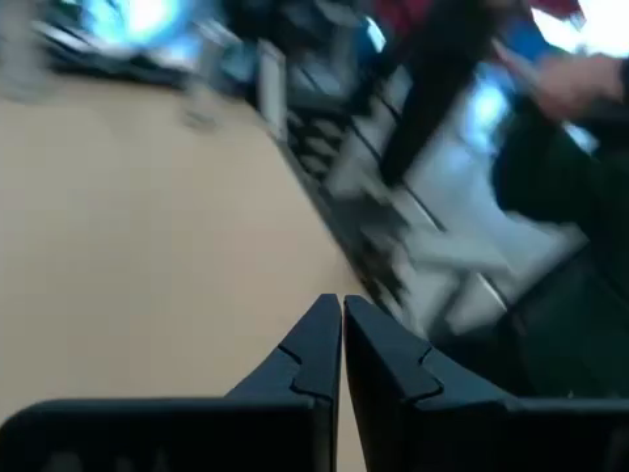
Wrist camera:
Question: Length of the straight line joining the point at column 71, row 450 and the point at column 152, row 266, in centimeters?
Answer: 38.6 centimeters

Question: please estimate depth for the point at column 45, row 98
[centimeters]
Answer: 54.2 centimeters

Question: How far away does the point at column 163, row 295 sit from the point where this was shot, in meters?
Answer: 0.376 meters

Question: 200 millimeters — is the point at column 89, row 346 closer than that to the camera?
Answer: nope

